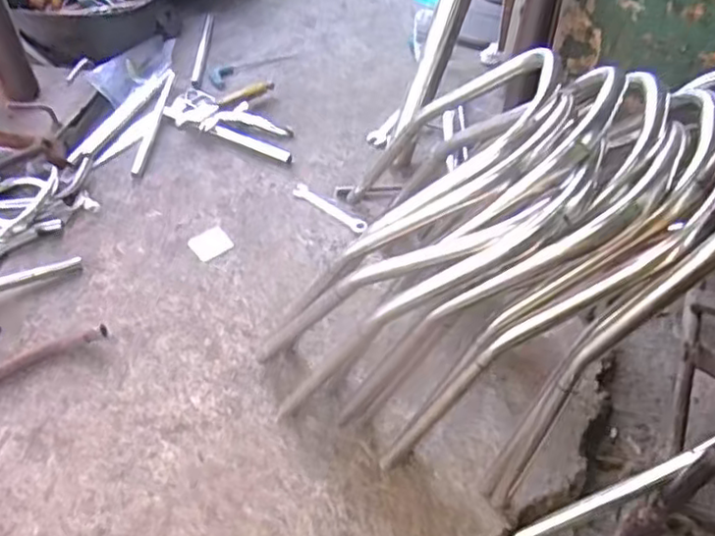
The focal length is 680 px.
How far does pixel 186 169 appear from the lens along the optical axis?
127.1 centimetres

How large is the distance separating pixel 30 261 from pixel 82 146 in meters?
0.287

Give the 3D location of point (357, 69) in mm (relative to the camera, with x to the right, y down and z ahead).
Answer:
(0, -438, 1497)

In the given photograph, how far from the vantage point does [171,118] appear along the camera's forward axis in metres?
1.349

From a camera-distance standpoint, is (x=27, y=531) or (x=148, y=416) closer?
(x=27, y=531)

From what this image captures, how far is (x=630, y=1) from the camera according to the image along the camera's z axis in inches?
39.81

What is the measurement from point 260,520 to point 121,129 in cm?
87.2

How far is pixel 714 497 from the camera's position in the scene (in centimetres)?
86.5

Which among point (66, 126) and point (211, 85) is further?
point (211, 85)

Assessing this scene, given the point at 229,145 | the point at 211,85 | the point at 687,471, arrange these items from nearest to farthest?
the point at 687,471, the point at 229,145, the point at 211,85

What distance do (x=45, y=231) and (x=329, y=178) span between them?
0.510 m

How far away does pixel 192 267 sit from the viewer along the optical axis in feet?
3.635

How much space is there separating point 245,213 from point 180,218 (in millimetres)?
117

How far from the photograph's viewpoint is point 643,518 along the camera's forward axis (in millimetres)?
744

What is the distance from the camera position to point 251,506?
0.825 meters

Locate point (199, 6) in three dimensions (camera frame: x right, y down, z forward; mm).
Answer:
(-416, -690, 1772)

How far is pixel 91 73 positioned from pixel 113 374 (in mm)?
732

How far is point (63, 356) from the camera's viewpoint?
982 mm

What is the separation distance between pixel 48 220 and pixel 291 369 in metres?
0.545

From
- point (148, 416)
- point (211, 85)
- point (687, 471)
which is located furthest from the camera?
point (211, 85)

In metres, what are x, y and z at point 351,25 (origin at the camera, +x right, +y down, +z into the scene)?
(-0.016, -0.583, 1.632)

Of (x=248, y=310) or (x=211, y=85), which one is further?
(x=211, y=85)

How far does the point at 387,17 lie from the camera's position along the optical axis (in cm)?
164.2
